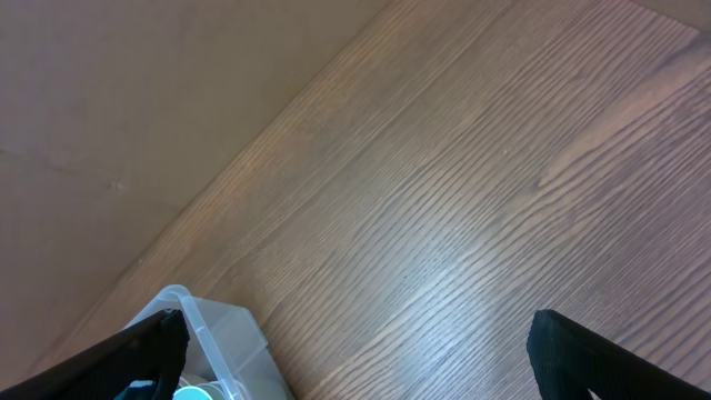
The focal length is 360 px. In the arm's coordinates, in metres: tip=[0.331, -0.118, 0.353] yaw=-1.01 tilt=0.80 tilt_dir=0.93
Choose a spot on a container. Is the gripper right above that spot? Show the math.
Container: at (228, 359)
Spot straight below the gripper: (461, 318)
Error right in the image ≈ -0.235 m
Error up in the image ≈ -0.045 m
Image right, in the arm's axes = (cos(yaw), sin(yaw)) = (cos(-1.01), sin(-1.01)) = (0.532, -0.847)
Image up, in the arm's axes = (-sin(yaw), cos(yaw)) = (0.847, 0.532)
Move = error right × image right + error up × image up = -0.235 × (0.532, -0.847) + (-0.045) × (0.847, 0.532) = (-0.163, 0.175) m
Goal = tip + move = (0.331, -0.118) + (-0.163, 0.175) = (0.168, 0.057) m
Length of the move = √((-0.163)² + 0.175²) = 0.239 m
Lined up (within 0.02 m)? 0.239 ≥ 0.02, so no
